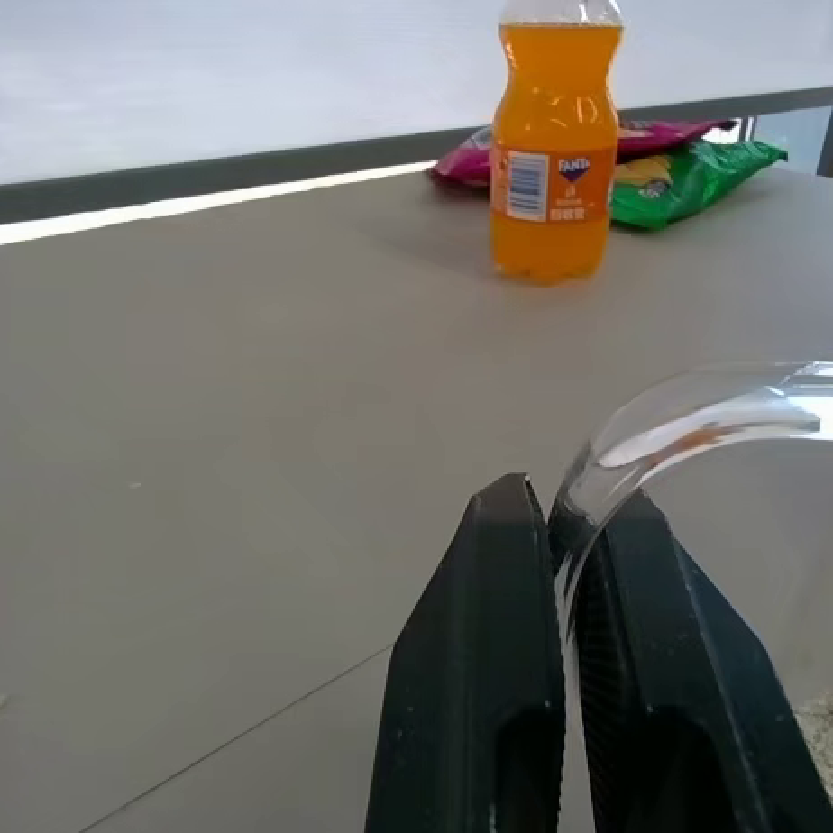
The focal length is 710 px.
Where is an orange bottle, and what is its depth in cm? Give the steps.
Pixel: (552, 155)
Edge pixels: (492, 136), (618, 145)
Size in the image = sqrt((618 - 492)**2 + (145 - 136)**2) = 126 px
Physical size ~ 6.2 cm
Distance = focal length * physical size / size in the image = 710 * 6.2 / 126 = 34.9 cm
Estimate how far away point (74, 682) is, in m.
0.161
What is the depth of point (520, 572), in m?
0.070
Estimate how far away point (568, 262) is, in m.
0.374
